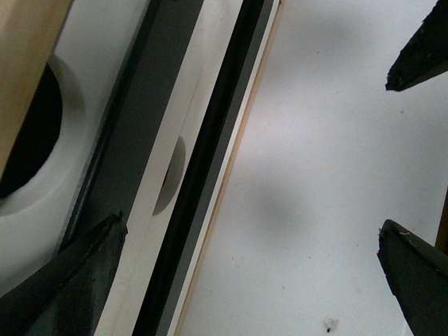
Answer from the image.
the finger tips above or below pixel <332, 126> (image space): below
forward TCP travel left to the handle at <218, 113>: 1.2 inches
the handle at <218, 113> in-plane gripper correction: 0.4 inches left; 0.9 inches up
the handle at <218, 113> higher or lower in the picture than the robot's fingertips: higher
